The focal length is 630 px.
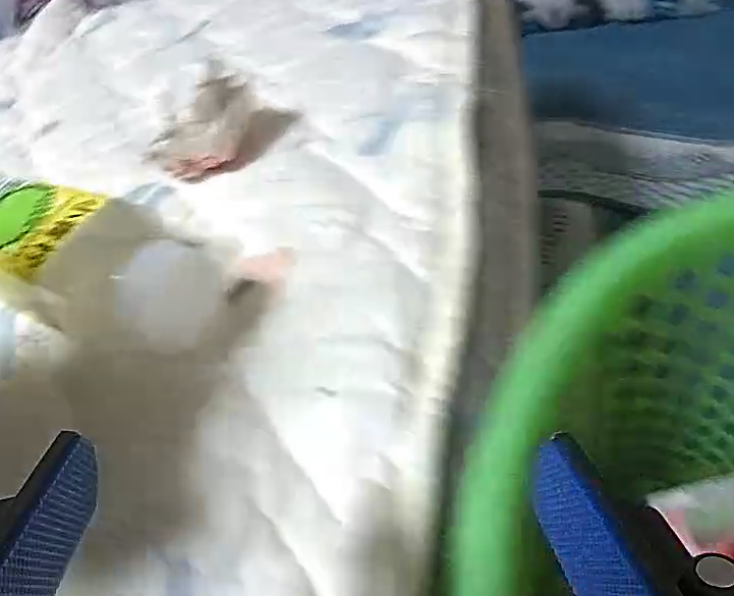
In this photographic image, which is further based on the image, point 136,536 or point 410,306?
point 410,306

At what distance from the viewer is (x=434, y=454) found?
0.617 feet

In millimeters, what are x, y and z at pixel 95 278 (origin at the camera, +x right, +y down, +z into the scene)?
(-96, -6, 208)

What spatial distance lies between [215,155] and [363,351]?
0.137 metres

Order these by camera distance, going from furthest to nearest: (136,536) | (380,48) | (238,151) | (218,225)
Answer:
(380,48) → (238,151) → (218,225) → (136,536)

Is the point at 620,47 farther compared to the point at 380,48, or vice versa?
the point at 620,47

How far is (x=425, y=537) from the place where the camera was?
17.1cm

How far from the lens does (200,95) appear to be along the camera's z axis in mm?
275

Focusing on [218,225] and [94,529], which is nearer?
[94,529]

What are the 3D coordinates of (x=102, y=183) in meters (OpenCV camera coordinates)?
(-0.148, -0.064, 0.325)

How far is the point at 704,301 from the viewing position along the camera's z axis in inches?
9.17

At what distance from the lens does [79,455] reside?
10.3cm

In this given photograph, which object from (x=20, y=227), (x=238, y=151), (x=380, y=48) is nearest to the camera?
(x=20, y=227)

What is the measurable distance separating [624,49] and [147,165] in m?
0.834

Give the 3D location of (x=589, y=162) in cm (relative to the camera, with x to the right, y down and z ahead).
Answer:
(27.4, -16.2, 71.9)

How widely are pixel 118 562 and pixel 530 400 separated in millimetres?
139

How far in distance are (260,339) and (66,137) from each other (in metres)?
0.248

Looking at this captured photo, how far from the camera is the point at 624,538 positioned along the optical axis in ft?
0.274

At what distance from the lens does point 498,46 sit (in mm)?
357

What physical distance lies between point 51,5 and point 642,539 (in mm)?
668

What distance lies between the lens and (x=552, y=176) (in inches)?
28.23

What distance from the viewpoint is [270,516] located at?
0.601 ft

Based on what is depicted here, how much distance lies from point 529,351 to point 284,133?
18.8cm
